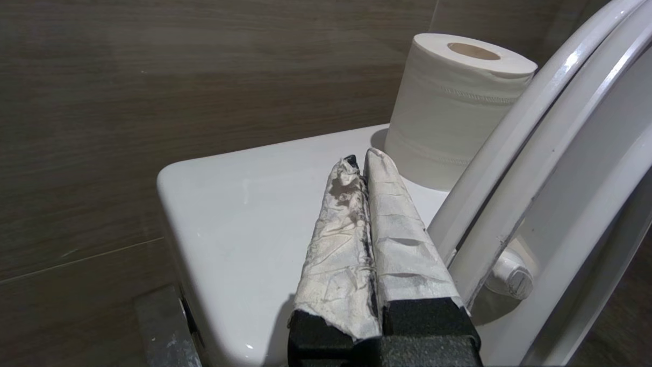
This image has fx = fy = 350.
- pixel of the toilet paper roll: (x=451, y=105)
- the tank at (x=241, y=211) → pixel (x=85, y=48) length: 7.6 inches
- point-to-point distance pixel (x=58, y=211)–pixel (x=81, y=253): 2.3 inches
